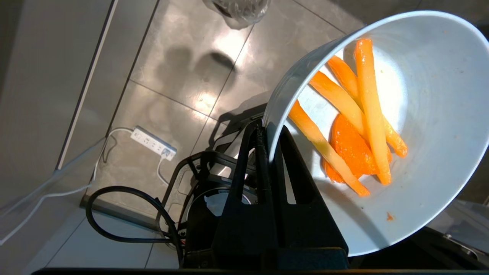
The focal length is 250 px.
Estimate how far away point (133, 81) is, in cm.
105.6
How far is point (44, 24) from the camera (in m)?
0.396
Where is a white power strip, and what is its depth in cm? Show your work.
Position in the image: (141, 136)
Edge pixels: (133, 130), (173, 156)
Size in the image = √((173 − 133)² + (156 − 130)²) = 48 px
Physical size ≈ 20.8 cm
Distance = focal length × physical size / size in the image = 250 × 20.8 / 48 = 108.3 cm
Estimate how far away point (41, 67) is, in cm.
43.5
